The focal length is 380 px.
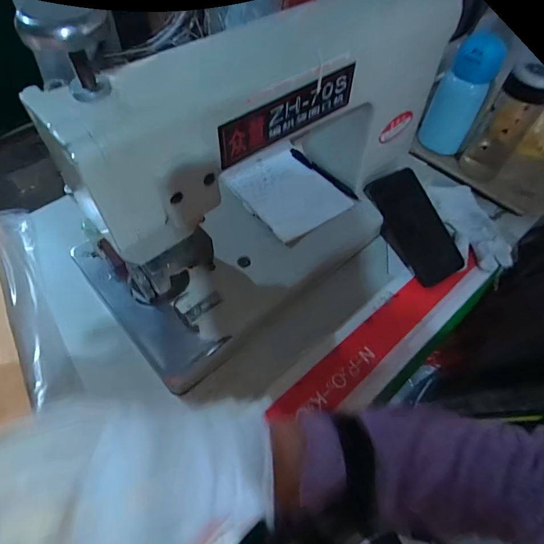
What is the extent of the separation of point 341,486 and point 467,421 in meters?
0.111

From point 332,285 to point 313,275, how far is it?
0.034 metres

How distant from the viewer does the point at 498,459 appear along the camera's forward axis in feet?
0.799

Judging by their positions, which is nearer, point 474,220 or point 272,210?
point 272,210

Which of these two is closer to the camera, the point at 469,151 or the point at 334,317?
the point at 334,317

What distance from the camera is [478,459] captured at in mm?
246

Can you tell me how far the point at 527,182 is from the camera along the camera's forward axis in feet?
2.050

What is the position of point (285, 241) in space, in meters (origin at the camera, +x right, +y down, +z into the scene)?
(0.018, -0.041, 0.507)

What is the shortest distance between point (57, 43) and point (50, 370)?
1.193 feet

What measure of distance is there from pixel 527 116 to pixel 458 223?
0.188m

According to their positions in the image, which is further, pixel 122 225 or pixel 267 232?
pixel 267 232

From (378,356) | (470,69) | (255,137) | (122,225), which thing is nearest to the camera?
(122,225)

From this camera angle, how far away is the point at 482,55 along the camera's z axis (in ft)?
1.828

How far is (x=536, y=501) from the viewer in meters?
0.228

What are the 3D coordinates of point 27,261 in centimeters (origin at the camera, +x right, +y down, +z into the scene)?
(-34.7, -1.5, 53.6)

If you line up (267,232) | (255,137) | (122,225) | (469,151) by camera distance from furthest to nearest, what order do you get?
(469,151)
(267,232)
(255,137)
(122,225)

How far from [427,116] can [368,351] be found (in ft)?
1.476

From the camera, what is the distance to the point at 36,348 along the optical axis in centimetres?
45.8

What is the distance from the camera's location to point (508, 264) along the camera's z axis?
1.827 feet

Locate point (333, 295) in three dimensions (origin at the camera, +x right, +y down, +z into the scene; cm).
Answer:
(8.2, 3.1, 50.5)

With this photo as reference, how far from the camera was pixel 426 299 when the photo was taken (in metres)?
0.532

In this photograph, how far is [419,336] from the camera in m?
0.492

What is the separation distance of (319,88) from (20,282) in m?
0.457
